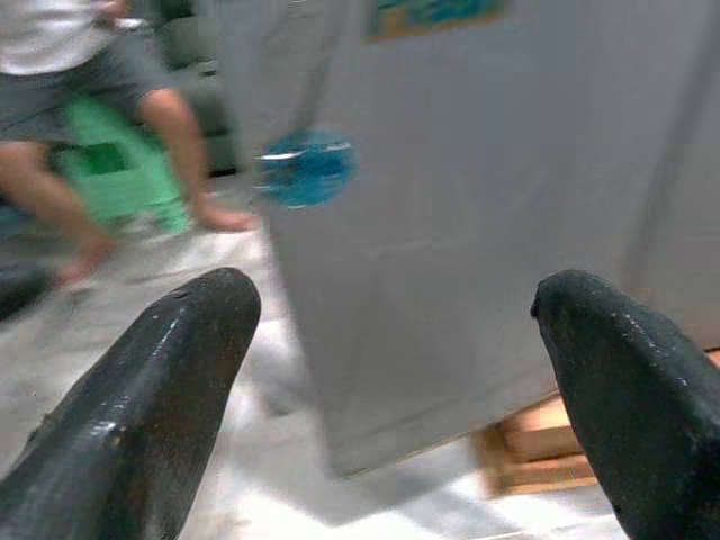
**Question:** Depth-wise, the spot at pixel [170, 339] or the spot at pixel [250, 318]: which comes first?
**Answer:** spot at pixel [170, 339]

**Question:** How far is the spot at pixel [180, 387] from where the picture was taken in inches? Roughly is fine. Number only.
**Answer:** 3

**Question:** What is the distance between the spot at pixel [170, 339] and the spot at pixel [439, 521], measured point to point in inches? Roughly is fine. Number only.
**Answer:** 34

**Question:** Would you say the spot at pixel [439, 521] or the spot at pixel [235, 286] is farther from the camera?
**Answer:** spot at pixel [439, 521]

**Question:** What distance separates the spot at pixel [199, 335] from the camera in inches? Roughly is fine. Number only.
**Answer:** 3

**Question:** How far away from the viewer does the spot at pixel [359, 338] sit in inches? Roughly is fine. Number only.
**Answer:** 18

